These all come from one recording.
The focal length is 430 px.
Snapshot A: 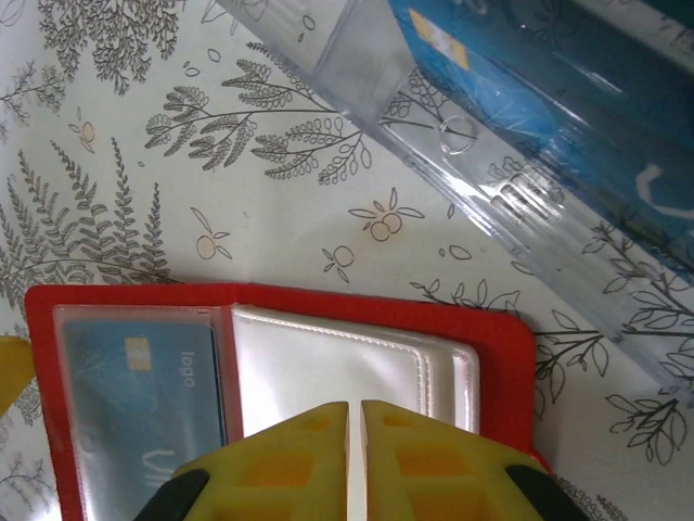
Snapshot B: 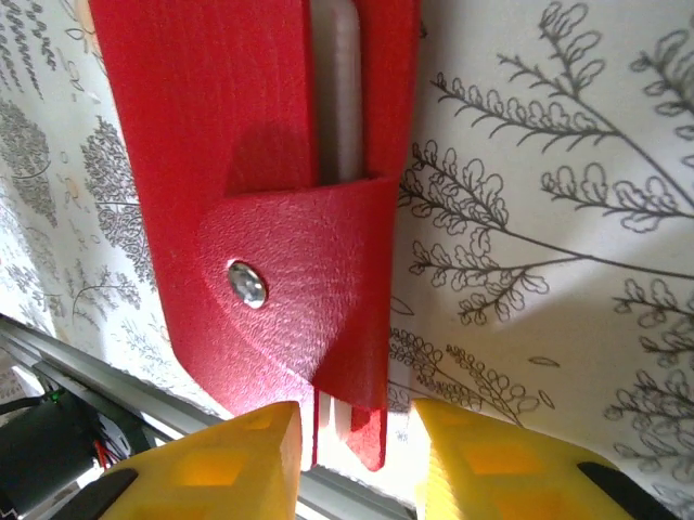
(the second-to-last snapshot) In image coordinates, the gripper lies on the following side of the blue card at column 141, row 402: right.
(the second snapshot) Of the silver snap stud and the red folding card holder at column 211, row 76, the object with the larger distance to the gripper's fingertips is the red folding card holder.
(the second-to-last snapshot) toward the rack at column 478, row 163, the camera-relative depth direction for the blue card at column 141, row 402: closer
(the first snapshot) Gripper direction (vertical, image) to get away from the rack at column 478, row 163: down.
